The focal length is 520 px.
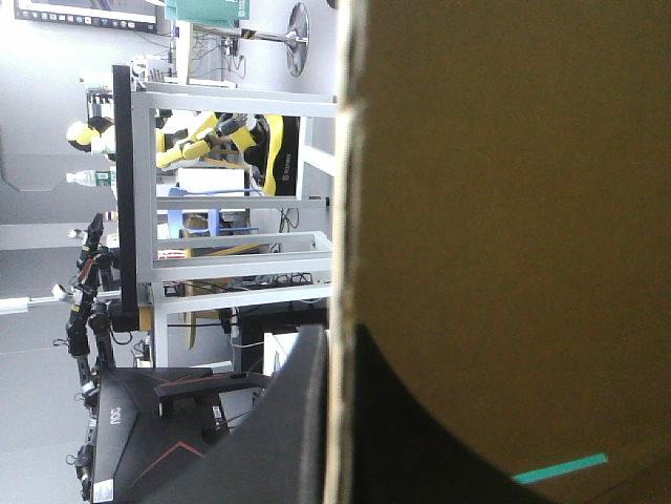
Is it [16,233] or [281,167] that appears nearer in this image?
[281,167]

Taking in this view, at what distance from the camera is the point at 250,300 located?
2.007 meters

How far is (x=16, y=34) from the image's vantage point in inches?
185.02

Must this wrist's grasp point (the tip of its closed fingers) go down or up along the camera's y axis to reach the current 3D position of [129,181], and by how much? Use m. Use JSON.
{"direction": "up", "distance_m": 0.162}

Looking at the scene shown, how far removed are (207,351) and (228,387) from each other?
1.223m

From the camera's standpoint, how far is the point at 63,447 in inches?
116.49

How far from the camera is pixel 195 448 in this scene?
1.420 meters

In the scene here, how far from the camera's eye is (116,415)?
1.503m

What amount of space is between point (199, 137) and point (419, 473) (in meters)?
3.200

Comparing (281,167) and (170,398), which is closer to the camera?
(170,398)

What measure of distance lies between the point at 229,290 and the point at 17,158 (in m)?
3.838

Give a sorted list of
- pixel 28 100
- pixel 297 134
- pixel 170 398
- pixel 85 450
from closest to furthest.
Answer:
1. pixel 170 398
2. pixel 85 450
3. pixel 297 134
4. pixel 28 100

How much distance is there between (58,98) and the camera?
492.4cm

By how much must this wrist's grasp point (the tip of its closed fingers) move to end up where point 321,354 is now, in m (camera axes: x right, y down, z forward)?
(-0.004, -0.007, -0.020)

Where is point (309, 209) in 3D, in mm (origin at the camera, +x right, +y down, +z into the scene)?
(-132, -99, 3180)

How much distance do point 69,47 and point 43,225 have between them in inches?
66.43

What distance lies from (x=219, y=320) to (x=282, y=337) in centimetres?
50.1

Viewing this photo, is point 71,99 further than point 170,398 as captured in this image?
Yes

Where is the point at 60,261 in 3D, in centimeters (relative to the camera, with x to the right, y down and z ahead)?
(-248.9, 33.4, 480.9)

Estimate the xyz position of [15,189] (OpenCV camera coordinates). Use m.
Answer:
(-2.954, -0.337, 4.900)

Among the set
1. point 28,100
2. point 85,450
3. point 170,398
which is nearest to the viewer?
point 170,398

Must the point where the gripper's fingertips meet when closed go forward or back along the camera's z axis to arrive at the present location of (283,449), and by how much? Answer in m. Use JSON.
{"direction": "back", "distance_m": 0.050}

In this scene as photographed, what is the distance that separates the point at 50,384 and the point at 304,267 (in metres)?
2.292

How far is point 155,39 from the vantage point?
519.4 centimetres

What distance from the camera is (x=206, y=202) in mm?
2890

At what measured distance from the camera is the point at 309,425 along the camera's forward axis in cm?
7.7

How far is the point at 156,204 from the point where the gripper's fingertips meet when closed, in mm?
1657
